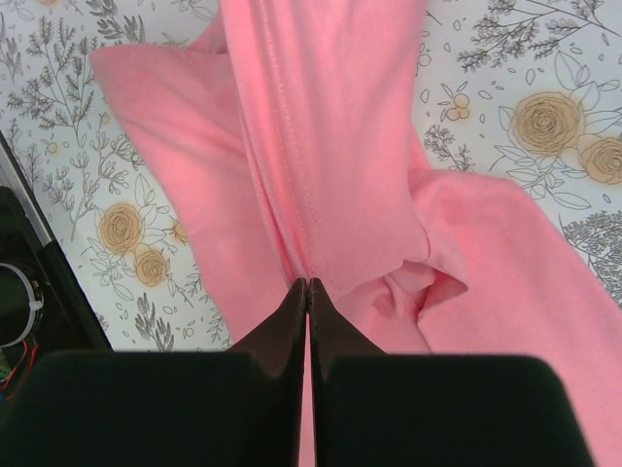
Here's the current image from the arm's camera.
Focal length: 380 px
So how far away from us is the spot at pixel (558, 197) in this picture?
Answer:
Around 0.225 m.
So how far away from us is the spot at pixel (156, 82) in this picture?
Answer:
Around 0.253 m.
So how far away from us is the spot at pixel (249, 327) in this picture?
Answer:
Around 0.257 m.
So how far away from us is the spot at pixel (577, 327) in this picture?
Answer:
Around 0.217 m.
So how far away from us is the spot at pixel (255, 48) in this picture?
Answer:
Around 0.163 m.
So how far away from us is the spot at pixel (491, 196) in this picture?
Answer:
Around 0.219 m.
